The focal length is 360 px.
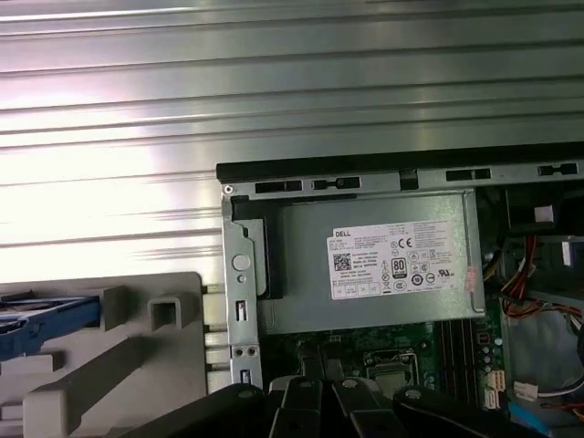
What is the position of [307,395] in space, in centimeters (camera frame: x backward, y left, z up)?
(-11.0, -0.5, -5.3)

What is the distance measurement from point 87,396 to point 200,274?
146mm

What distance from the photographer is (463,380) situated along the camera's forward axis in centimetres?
35.0

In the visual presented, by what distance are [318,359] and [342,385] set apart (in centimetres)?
2.9

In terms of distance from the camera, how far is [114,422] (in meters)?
0.355

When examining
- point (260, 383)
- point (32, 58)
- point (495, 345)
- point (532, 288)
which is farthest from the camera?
point (32, 58)

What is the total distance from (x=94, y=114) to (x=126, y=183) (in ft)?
0.268

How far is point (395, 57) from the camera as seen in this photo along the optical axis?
38.3 cm

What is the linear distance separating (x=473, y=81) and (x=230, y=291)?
349 millimetres

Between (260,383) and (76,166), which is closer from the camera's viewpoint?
(260,383)

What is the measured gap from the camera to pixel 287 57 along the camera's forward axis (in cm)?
38.2

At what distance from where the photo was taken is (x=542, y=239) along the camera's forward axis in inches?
12.73

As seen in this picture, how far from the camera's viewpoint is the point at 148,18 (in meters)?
0.382

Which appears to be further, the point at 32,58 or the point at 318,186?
the point at 32,58

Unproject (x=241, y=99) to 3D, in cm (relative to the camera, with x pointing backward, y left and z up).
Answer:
(-37.9, 5.3, 13.0)

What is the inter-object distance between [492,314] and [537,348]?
6.5cm

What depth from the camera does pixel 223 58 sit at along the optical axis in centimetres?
38.1

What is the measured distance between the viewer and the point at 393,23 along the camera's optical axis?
1.264 ft

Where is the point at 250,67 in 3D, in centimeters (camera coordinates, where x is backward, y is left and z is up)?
(-38.1, 4.4, 16.4)

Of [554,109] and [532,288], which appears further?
[554,109]

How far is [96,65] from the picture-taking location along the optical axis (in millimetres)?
379

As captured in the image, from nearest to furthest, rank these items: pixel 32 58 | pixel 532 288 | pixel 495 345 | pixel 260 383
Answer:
pixel 260 383
pixel 532 288
pixel 495 345
pixel 32 58

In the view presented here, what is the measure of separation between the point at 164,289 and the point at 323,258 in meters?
0.215
